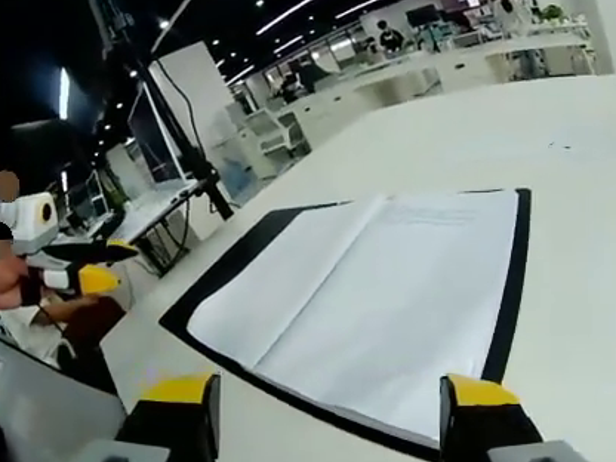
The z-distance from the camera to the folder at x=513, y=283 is 8.6 inches.
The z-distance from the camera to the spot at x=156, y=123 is 22.7 inches.
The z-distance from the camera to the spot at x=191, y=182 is 24.8 inches.
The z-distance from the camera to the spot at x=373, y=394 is 7.4 inches.
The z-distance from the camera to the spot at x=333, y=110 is 104.3 inches.
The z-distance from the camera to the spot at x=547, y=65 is 117.7 inches.
